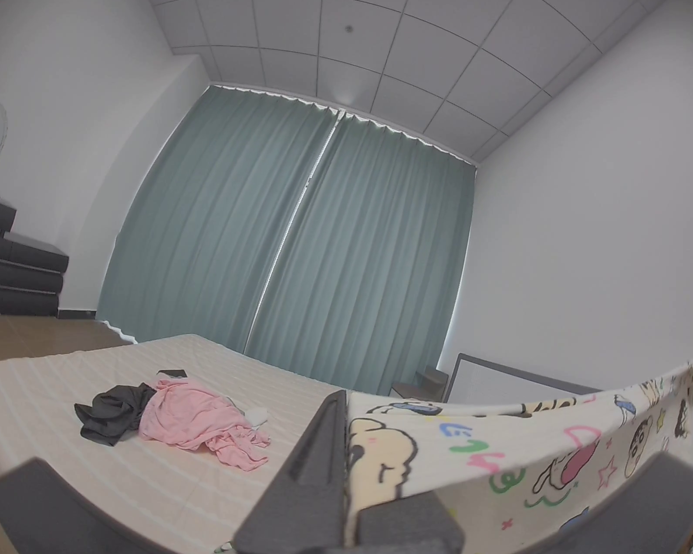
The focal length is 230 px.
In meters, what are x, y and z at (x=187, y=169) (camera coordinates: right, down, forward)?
(-1.559, -1.057, 1.804)

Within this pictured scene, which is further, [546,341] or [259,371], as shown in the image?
[259,371]

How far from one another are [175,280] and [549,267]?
2.739 metres

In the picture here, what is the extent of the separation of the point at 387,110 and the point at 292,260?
5.895 feet

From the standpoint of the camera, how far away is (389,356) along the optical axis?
1.843m

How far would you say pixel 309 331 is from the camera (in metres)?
1.766

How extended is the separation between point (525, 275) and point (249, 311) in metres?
2.017

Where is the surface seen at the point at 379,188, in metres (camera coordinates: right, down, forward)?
(0.304, -0.827, 2.015)

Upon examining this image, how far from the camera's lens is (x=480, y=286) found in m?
1.664

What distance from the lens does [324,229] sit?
1893 millimetres

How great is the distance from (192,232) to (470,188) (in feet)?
9.226

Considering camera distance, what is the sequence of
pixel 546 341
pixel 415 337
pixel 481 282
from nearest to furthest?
1. pixel 546 341
2. pixel 481 282
3. pixel 415 337

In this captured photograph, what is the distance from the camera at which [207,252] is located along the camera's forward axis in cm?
174.0

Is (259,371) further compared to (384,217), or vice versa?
(384,217)

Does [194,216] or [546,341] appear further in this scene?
[194,216]

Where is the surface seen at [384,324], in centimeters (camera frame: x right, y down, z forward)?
(31.9, 40.3, 185.9)

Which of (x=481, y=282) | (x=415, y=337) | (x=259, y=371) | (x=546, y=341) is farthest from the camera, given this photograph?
(x=415, y=337)

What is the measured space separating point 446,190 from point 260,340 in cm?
225.9

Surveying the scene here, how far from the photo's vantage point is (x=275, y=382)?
45.71 inches

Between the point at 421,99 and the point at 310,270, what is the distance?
1889mm

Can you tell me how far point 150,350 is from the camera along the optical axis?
2.804 ft

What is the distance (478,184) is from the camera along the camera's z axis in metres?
2.159

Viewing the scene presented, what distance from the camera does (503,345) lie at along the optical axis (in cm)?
120.9
